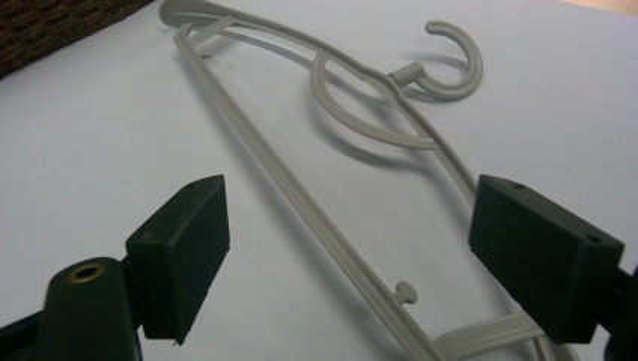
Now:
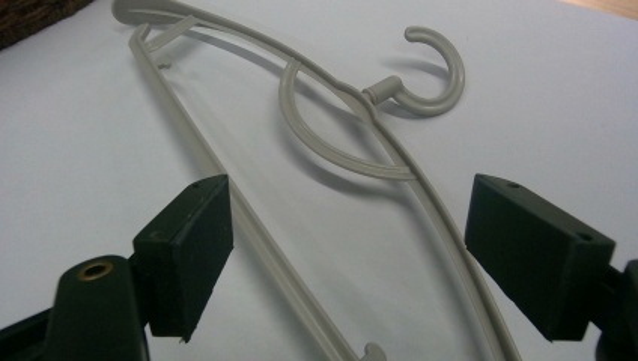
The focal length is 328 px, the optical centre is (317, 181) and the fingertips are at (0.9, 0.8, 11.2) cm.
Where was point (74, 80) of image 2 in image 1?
[123, 71]
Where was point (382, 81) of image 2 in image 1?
[406, 67]
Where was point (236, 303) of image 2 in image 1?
[271, 257]
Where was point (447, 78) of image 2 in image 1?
[466, 68]
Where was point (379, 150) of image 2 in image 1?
[403, 126]
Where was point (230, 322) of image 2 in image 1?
[265, 274]
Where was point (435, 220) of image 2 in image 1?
[458, 187]
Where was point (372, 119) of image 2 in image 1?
[397, 98]
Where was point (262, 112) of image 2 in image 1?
[294, 96]
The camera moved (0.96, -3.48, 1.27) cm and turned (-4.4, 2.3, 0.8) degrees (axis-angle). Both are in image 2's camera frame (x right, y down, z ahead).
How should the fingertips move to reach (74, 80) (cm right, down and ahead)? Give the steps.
In image 1: (123, 71)
Lens distortion: small
With the camera's turn undone = (123, 71) rotated by (4.4, -2.3, -0.8) degrees = (97, 42)
Parallax in y = 42 - 80 = -38 px
Pixels from centre = 42 - 181 = -139 px
Depth = (focal length * move down - pixels from centre * move ahead) / parallax = (328 * (-3.48) - (-139) * 1.27) / (-38) = (-1141.44 - (-176.53)) / (-38) = -964.91 / (-38) = 25.4 cm
Right of the camera ~ -19.1 cm
Down from the camera ~ -7.9 cm
From the fingertips = (right, down, depth) - fingertips = (-19.1, -7.9, 25.4) - (0.9, 0.8, 11.2) = (-20.0, -8.7, 14.2) cm
Between the fingers? no
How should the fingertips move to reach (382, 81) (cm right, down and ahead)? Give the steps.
In image 1: (406, 67)
Lens distortion: small
With the camera's turn undone = (406, 67) rotated by (4.4, -2.3, -0.8) degrees = (393, 38)
Parallax in y = 38 - 81 = -43 px
Pixels from centre = 38 - 181 = -143 px
Depth = (focal length * move down - pixels from centre * move ahead) / parallax = (328 * (-3.48) - (-143) * 1.27) / (-43) = (-1141.44 - (-181.61)) / (-43) = -959.83 / (-43) = 22.3 cm
Right of the camera = (x - centre x) * depth / focal length = (382 - 317) * 22.3 / 328 = 4.4 cm
Down from the camera = (y - centre y) * depth / focal length = (81 - 181) * 22.3 / 328 = -6.8 cm
From the fingertips = (right, down, depth) - fingertips = (4.4, -6.8, 22.3) - (0.9, 0.8, 11.2) = (3.5, -7.6, 11.1) cm
Between the fingers? no
